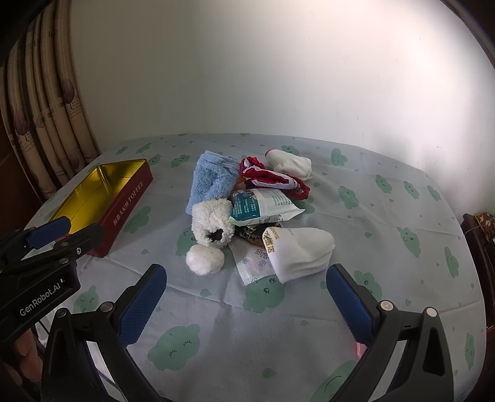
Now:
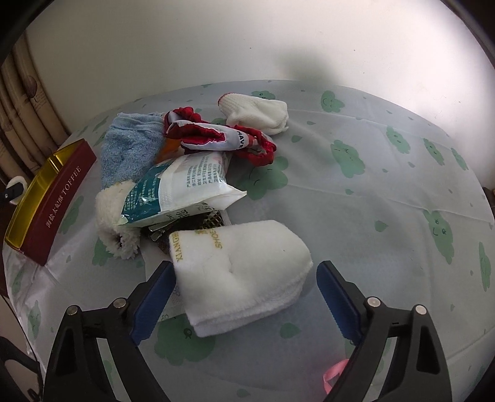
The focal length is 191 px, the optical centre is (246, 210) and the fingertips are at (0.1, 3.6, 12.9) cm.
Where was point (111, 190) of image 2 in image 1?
[212, 203]
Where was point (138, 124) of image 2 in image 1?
[224, 162]
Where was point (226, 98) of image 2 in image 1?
[272, 152]
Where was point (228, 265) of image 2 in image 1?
[297, 243]
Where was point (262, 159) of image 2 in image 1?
[302, 196]
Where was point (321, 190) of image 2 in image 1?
[333, 215]
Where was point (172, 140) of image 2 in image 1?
[244, 178]
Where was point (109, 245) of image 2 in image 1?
[202, 240]
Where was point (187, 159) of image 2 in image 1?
[260, 191]
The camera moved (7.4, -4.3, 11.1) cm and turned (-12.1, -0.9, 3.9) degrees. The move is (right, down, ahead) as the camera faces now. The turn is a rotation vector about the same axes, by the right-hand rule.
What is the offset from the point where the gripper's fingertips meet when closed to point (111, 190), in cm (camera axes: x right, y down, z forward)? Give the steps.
Same point in image 1: (212, 203)
Lens distortion: too large to triangulate
Estimated depth ≈ 13.6 cm
Right of the camera ≈ -11.8 cm
Down from the camera ≈ -1.7 cm
From the fingertips = (right, down, depth) - fingertips = (-11.8, -1.7, 13.6) - (0.1, 3.6, 12.9) = (-11.9, -5.3, 0.7) cm
Between the fingers? no
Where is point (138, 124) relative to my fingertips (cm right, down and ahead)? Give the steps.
Same point in image 1: (224, 162)
Lens distortion: too large to triangulate
Estimated depth ≈ 15.9 cm
Right of the camera ≈ -11.1 cm
Down from the camera ≈ -8.8 cm
From the fingertips = (right, down, depth) - fingertips = (-11.1, -8.8, 15.9) - (0.1, 3.6, 12.9) = (-11.2, -12.4, 3.0) cm
Between the fingers? no
